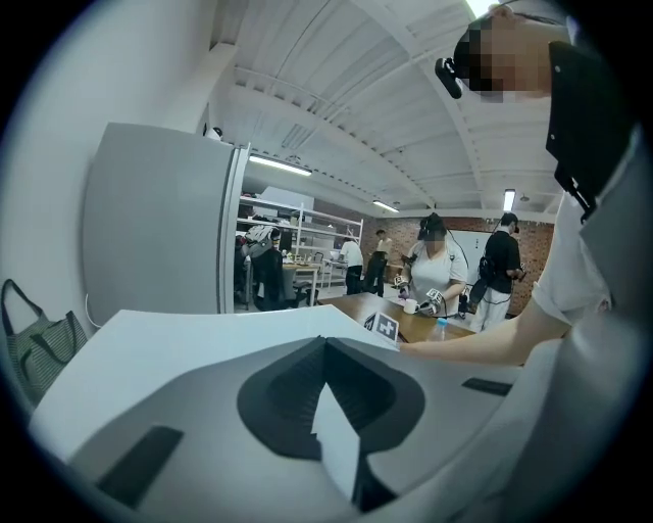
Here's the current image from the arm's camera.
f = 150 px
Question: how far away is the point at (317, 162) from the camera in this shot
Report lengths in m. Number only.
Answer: 3.43

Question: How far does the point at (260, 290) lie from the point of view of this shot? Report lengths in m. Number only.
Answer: 1.66

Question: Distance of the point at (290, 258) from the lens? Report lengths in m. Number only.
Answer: 3.14

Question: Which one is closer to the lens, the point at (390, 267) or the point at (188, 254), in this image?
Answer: point at (188, 254)

